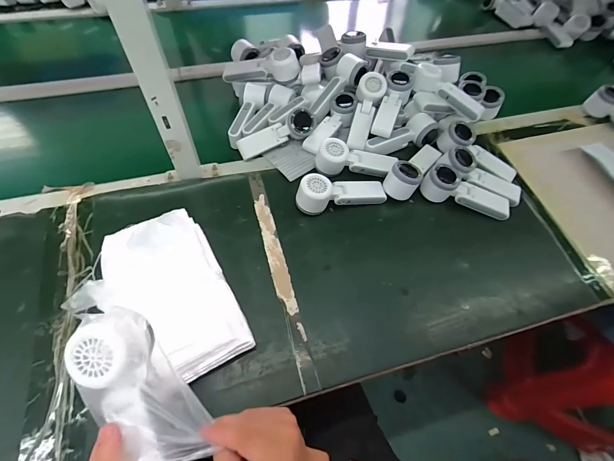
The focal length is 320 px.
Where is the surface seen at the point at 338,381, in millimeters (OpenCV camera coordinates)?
(44, 211, 451)

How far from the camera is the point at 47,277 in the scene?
0.499 meters

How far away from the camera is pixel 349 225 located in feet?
1.962

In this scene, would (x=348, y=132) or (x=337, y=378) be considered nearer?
(x=337, y=378)

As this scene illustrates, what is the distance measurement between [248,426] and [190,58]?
1.113m

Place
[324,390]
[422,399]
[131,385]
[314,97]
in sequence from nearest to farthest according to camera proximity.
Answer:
[131,385] → [324,390] → [314,97] → [422,399]

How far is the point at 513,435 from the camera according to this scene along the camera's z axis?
3.683ft

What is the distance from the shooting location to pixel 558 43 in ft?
3.002

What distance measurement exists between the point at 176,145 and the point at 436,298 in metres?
0.489

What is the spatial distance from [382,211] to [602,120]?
0.642 m

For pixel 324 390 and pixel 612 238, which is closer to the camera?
pixel 324 390

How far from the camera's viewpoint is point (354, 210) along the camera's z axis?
0.608 meters

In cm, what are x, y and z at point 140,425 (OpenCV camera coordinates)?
(-14.9, 17.5, 28.9)

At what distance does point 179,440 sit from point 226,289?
21.3 centimetres

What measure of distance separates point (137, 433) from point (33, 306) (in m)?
0.328

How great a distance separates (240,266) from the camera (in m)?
0.526

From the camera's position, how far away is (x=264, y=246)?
549 millimetres

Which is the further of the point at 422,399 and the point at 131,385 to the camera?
the point at 422,399

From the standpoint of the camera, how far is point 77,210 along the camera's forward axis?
551mm

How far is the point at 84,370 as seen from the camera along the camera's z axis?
283 millimetres

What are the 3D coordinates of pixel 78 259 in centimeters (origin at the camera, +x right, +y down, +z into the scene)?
(-36.1, 4.6, 51.1)

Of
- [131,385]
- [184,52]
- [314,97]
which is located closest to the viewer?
[131,385]

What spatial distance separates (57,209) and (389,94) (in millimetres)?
663
